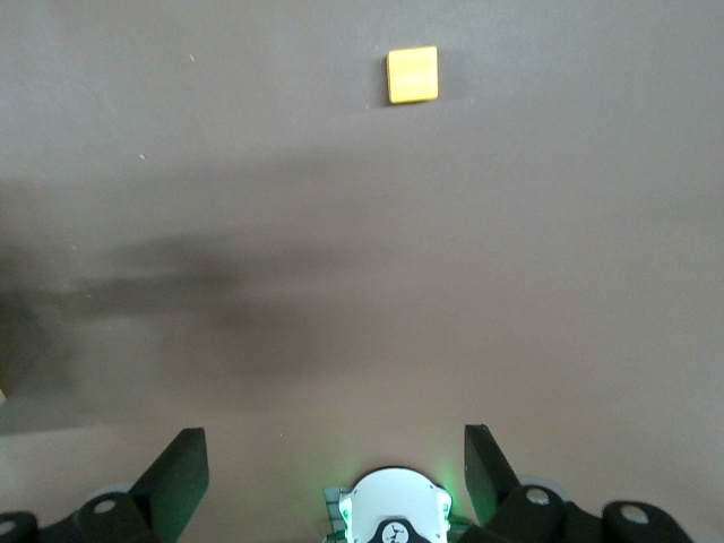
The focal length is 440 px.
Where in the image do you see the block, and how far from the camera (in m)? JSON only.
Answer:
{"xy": [413, 75], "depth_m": 0.470}

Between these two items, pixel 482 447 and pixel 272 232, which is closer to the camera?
pixel 482 447

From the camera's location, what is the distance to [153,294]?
603 millimetres

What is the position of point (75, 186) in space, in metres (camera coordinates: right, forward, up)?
(-0.364, 0.545, 0.110)

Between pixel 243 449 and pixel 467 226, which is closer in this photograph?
pixel 467 226

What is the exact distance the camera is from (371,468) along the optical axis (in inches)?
28.42

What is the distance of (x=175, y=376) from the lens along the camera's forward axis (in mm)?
656

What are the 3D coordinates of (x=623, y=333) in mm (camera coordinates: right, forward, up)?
(365, 613, -85)

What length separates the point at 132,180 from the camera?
1.777ft

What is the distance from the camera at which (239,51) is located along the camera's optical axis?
0.484 metres

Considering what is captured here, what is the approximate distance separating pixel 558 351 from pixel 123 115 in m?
0.647

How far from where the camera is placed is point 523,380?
0.648 m

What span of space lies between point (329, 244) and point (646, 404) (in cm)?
53.8

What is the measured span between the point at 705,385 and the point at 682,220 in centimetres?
27.4

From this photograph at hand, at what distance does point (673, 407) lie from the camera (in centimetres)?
66.2

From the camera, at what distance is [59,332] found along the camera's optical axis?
63.0 centimetres

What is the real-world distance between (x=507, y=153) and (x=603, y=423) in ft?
1.494

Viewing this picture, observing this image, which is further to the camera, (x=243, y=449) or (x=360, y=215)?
(x=243, y=449)
